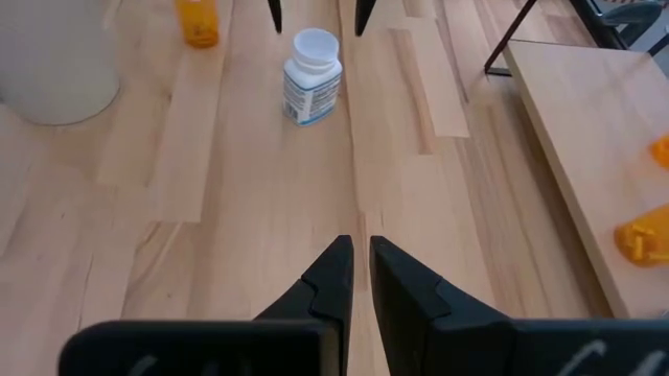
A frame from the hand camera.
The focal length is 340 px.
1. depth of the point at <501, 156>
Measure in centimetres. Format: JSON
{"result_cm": 37.0}
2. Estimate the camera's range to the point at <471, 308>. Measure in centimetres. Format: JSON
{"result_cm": 6.2}
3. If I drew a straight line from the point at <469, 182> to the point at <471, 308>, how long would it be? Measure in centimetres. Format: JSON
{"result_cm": 30.9}
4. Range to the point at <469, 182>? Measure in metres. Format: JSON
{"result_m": 0.347}
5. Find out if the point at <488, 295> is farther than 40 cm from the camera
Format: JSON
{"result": false}
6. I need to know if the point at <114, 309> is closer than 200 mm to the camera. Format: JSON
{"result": false}
